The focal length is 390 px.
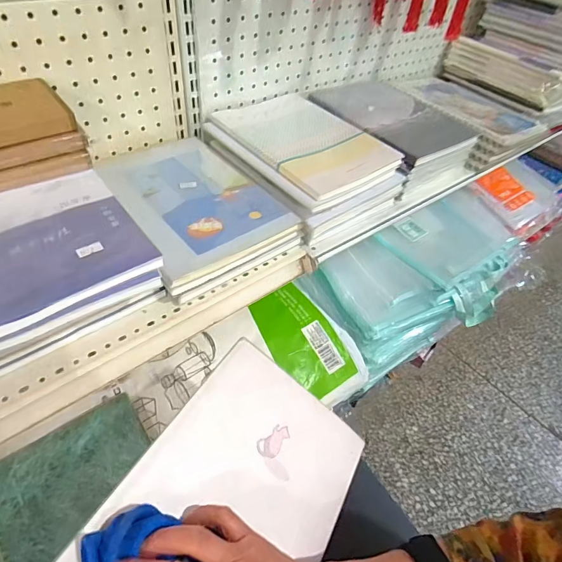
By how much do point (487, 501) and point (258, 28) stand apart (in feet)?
3.943

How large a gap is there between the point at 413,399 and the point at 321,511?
934mm

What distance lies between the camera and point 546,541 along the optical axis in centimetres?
29.0

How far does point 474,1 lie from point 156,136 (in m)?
0.796

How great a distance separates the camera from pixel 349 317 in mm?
690

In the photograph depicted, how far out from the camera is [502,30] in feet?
2.808

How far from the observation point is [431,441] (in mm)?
1126

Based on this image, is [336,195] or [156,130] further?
[156,130]

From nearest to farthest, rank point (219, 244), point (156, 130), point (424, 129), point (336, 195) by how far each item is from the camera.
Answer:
point (219, 244), point (336, 195), point (156, 130), point (424, 129)

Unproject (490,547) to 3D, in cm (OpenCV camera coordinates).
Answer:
(15.9, 20.2, 29.7)

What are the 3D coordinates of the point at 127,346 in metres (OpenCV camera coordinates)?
(-0.149, 0.064, 0.381)

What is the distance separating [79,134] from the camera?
1.354 feet

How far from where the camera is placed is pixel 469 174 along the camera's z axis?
0.725 metres

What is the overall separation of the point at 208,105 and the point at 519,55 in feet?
2.288

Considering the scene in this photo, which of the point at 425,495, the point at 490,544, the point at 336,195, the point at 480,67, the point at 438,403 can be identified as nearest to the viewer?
the point at 490,544

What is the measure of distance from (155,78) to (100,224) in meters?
0.279

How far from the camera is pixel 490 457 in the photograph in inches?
43.49

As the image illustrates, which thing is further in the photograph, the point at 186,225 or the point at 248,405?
the point at 186,225

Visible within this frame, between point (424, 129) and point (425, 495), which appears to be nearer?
point (424, 129)

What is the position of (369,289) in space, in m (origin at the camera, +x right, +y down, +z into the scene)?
(0.165, 0.016, 0.727)

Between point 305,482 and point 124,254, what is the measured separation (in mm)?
272

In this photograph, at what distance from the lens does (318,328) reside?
0.630 meters

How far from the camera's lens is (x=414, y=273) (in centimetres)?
75.0
